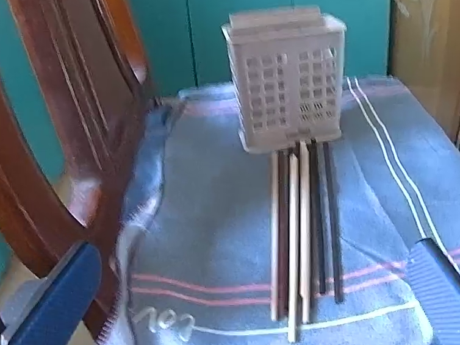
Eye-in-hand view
[INFO] the white slotted basket width across: 136 millimetres
[INFO] the dark stick at (327, 150) to the white slotted basket at (287, 54) straight line: 134 millimetres
[INFO] farthest of the blue cloth at (192, 263) and the white slotted basket: the white slotted basket
